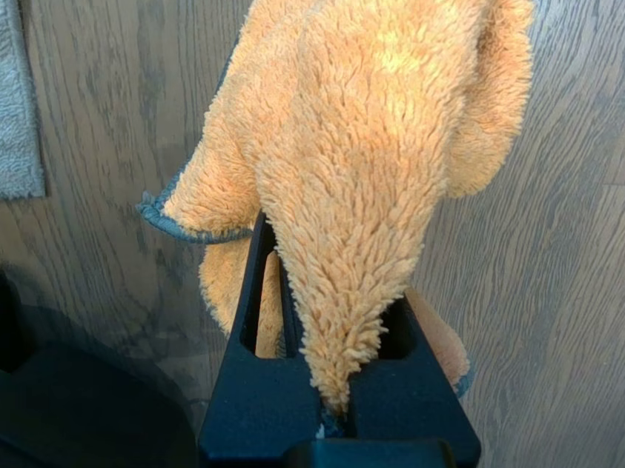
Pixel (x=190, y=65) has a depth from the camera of 41 centimetres.
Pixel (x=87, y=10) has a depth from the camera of 39 centimetres.
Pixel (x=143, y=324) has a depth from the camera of 53 centimetres.
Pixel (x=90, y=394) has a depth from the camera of 47 centimetres.
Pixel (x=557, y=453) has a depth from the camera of 64 centimetres.
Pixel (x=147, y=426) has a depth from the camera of 49 centimetres.
